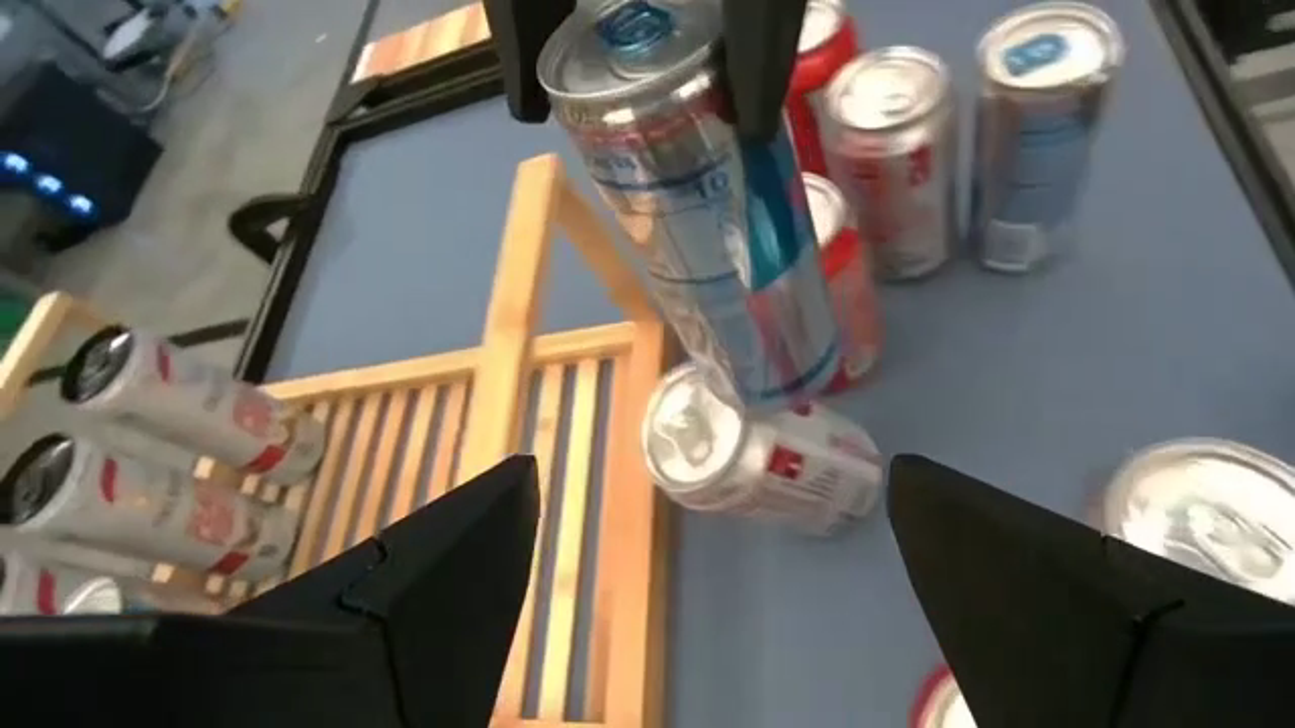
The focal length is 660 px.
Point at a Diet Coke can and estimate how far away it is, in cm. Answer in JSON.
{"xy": [132, 381], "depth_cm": 38.6}
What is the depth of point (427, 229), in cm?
61.4
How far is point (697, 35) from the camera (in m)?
0.139
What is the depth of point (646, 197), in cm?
15.4
